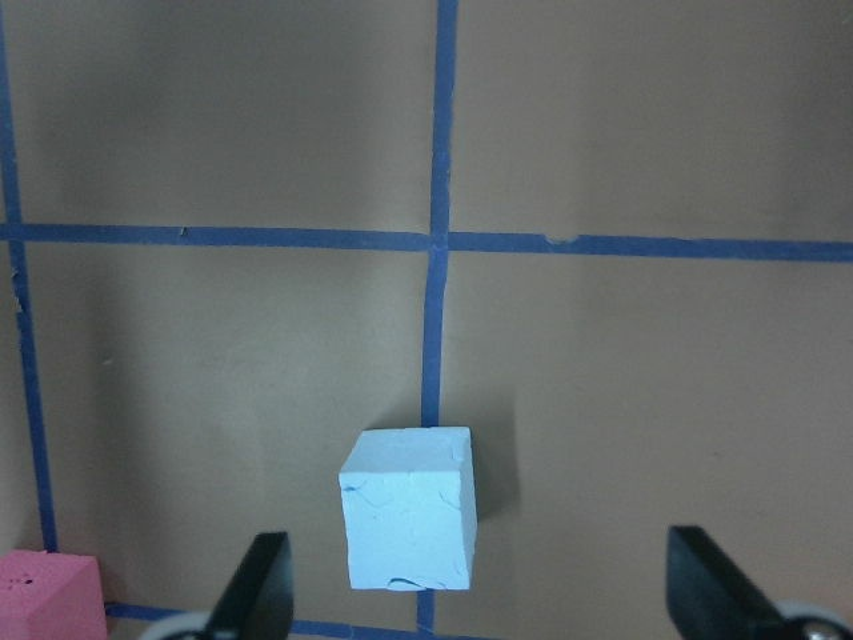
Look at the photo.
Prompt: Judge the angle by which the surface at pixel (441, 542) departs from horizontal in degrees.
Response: 1 deg

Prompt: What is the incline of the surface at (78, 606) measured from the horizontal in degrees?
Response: 82 deg

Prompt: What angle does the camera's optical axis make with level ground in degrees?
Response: 76 deg

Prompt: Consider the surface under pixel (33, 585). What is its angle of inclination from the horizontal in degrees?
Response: 84 deg

